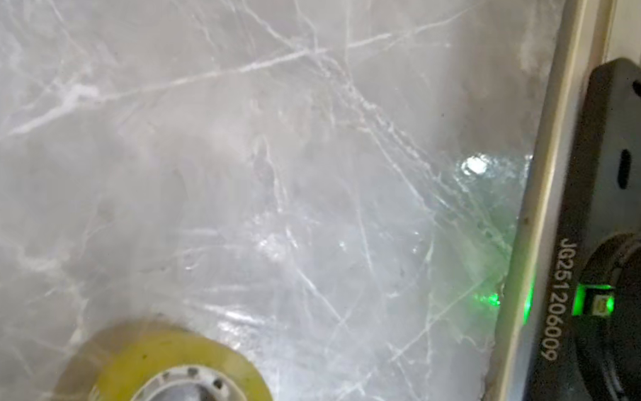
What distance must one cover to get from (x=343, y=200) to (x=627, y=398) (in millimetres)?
116

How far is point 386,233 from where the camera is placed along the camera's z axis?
17.3 centimetres

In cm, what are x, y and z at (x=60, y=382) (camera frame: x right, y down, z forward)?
(-6.7, 4.5, 11.0)

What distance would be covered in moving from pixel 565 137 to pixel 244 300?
0.15 metres

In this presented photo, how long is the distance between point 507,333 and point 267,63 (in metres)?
0.13

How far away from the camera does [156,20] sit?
0.456ft

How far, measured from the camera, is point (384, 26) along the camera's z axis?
18.6cm

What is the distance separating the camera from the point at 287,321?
0.485 ft

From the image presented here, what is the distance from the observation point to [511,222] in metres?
0.21

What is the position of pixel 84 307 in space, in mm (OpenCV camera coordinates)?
(-63, 27, 116)

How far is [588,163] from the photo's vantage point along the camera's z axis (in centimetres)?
21.5

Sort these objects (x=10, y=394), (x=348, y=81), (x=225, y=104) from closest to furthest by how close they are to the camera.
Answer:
(x=10, y=394), (x=225, y=104), (x=348, y=81)

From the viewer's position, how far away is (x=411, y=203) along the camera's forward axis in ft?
0.59

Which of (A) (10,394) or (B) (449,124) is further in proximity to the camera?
(B) (449,124)

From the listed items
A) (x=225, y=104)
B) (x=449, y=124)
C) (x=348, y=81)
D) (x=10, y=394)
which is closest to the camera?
(x=10, y=394)

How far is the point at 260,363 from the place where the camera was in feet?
0.46

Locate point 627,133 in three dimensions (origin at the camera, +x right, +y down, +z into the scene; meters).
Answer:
(0.117, -0.024, 0.226)

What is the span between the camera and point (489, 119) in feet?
0.68

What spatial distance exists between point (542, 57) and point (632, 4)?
0.06 metres

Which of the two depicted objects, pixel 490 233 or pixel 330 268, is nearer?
pixel 330 268

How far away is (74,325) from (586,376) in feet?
0.57

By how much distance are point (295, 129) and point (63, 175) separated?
7.5 cm

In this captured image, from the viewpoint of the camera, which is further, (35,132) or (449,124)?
(449,124)
